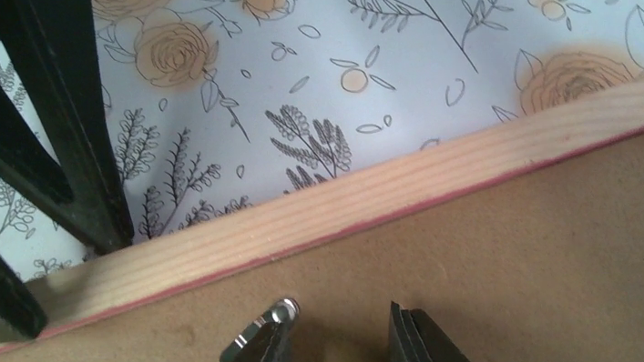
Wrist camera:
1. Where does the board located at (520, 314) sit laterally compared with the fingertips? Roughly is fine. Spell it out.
Forty-seven millimetres to the right
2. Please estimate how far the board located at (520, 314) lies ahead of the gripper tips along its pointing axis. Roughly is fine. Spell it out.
Nine millimetres
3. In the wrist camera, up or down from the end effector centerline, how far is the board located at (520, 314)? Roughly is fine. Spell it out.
Two millimetres up
